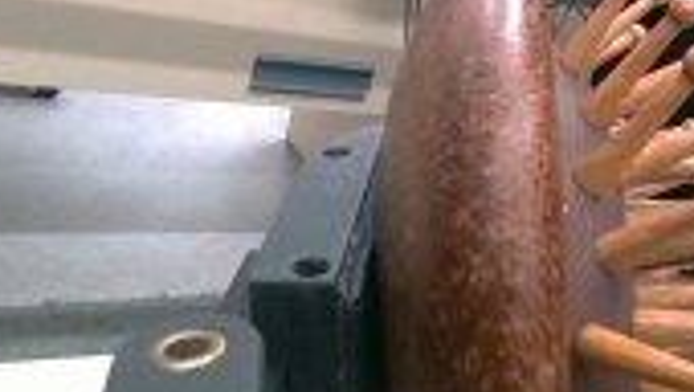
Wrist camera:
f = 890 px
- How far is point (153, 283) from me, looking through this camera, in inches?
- About 59 inches
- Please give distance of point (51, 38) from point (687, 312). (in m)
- About 1.31 meters
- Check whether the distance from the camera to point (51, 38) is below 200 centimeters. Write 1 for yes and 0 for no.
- 1
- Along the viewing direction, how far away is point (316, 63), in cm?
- About 146 centimeters
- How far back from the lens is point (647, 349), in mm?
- About 81 millimeters
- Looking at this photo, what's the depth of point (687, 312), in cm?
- About 9 centimeters
